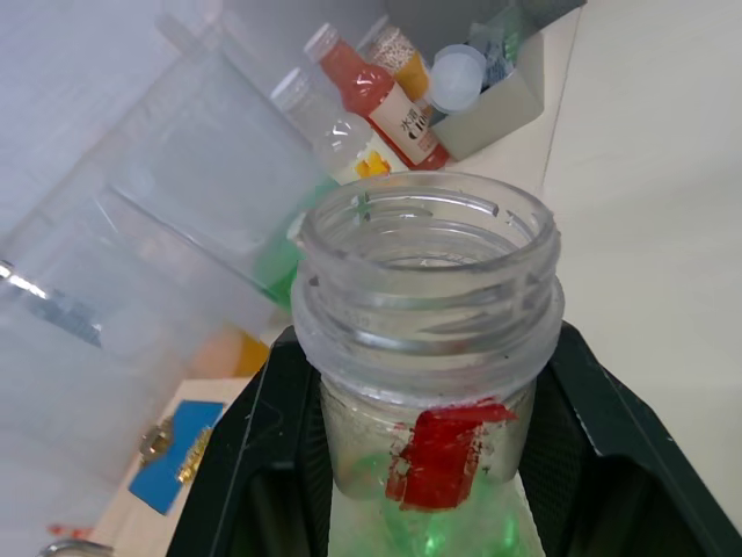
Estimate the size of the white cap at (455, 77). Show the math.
True size ~ 6.5 cm
Opposite edges: (447, 113), (464, 45)
Size in pixels = sqrt((464 - 447)**2 + (113 - 45)**2) = 70 px
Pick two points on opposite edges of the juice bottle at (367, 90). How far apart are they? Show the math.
True size ~ 19.4 cm
Opposite edges: (311, 38), (444, 162)
Size in pixels = sqrt((444 - 311)**2 + (162 - 38)**2) = 182 px
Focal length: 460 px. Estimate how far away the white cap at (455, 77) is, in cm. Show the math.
Distance = focal length * true size / size in pixels = 460 * 6.5 / 70 = 42.7 cm
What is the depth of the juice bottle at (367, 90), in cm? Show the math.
Distance = focal length * true size / size in pixels = 460 * 19.4 / 182 = 49.0 cm
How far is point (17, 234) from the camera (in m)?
0.528
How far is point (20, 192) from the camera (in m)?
0.529
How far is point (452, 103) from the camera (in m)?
0.445
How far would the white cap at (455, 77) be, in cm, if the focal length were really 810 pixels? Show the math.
Distance = focal length * true size / size in pixels = 810 * 6.5 / 70 = 75.2 cm
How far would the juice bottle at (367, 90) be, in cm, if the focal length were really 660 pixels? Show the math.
Distance = focal length * true size / size in pixels = 660 * 19.4 / 182 = 70.4 cm
